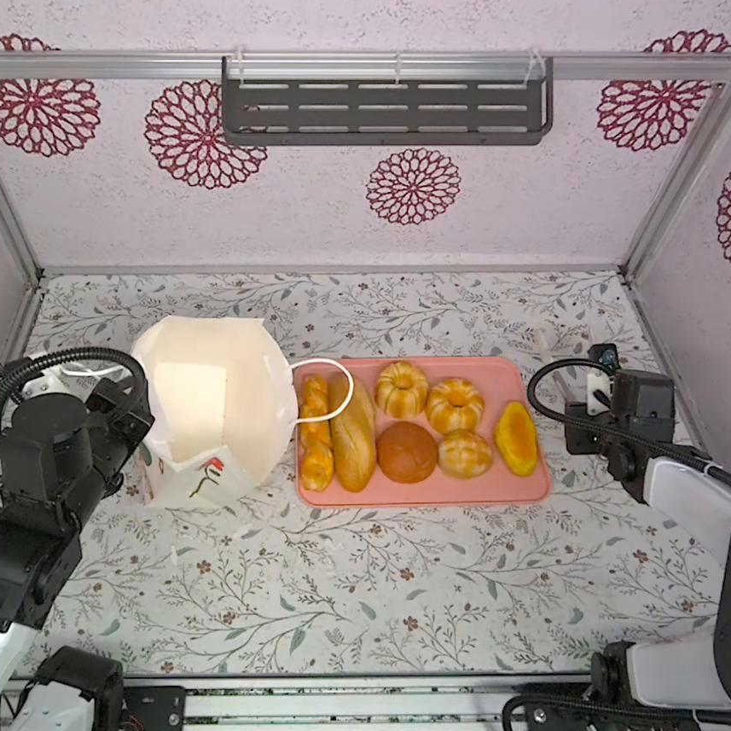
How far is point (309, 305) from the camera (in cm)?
118.7
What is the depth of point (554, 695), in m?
0.771
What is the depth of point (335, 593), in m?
0.856
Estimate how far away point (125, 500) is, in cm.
95.0
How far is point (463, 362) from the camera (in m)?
1.109
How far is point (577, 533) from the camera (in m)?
0.913
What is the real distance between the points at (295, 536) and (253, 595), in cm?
9.8
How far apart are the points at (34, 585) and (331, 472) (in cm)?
53.2
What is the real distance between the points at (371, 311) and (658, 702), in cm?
72.8
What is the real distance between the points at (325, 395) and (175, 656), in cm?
42.6
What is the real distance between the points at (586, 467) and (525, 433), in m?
0.108
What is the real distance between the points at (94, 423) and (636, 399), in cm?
59.2
